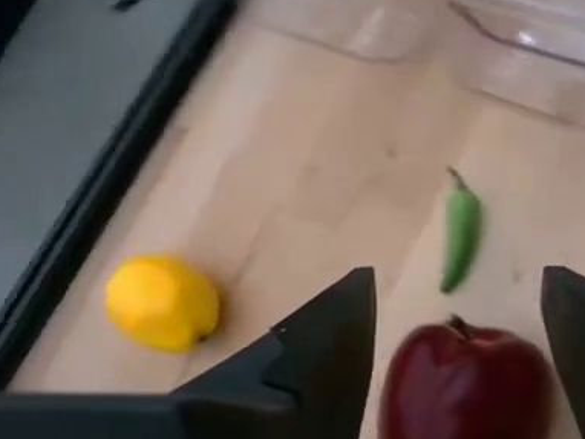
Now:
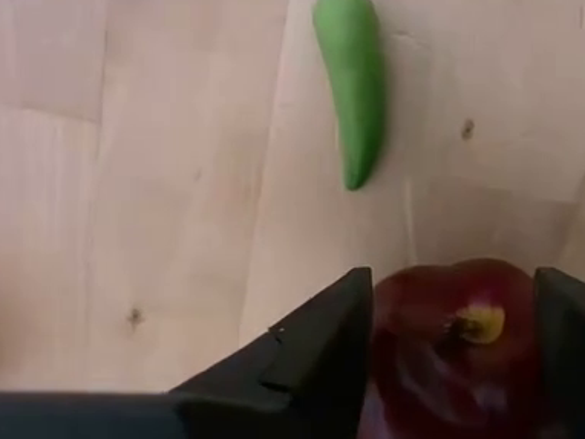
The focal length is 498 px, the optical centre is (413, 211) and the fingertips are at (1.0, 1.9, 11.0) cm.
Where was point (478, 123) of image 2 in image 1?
[523, 275]
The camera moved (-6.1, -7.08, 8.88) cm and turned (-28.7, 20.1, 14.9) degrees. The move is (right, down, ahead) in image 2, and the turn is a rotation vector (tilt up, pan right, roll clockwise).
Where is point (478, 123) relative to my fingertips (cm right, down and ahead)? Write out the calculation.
Same point in image 1: (523, 275)
Lens distortion: small
With the camera's turn undone = (523, 275) rotated by (28.7, -20.1, -14.9) degrees = (325, 8)
Disparity in x = 325 − 478 = -153 px
Pixels from centre = 325 − 413 = -88 px
Depth = (focal length × move right − pixels from centre × move ahead) ÷ disparity = (498 × (-6.1) − (-88) × 8.88) ÷ (-153) = (-3037.8 − (-781.44)) ÷ (-153) = -2256.36 ÷ (-153) = 14.7 cm
Right of the camera = (x − centre x) × depth ÷ focal length = (478 − 413) × 14.7 ÷ 498 = 1.9 cm
Down from the camera = (y − centre y) × depth ÷ focal length = (123 − 211) × 14.7 ÷ 498 = -2.6 cm
Offset = (right, down, depth) − fingertips = (1.9, -2.6, 14.7) − (1.0, 1.9, 11.0) = (0.9, -4.5, 3.7) cm
Is that point where the fingertips would close? no
